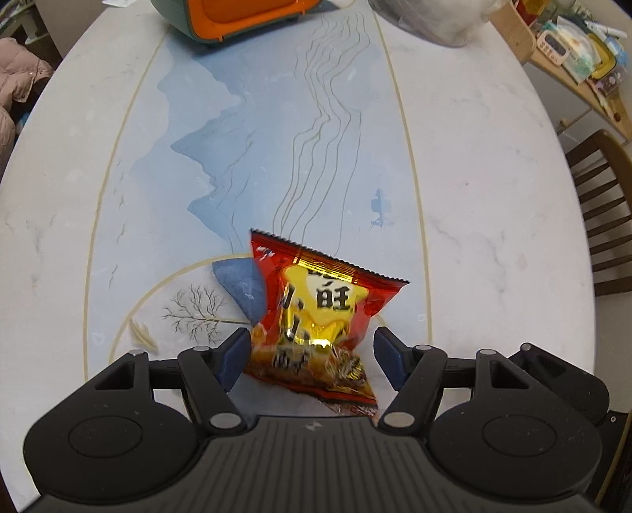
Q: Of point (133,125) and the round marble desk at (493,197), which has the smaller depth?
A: point (133,125)
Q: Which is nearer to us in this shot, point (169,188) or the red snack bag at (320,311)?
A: the red snack bag at (320,311)
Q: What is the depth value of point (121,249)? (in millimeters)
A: about 208 mm
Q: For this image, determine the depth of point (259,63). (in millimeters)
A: about 268 mm
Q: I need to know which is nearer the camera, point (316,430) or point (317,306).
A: point (316,430)
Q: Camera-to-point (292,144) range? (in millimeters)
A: about 251 mm
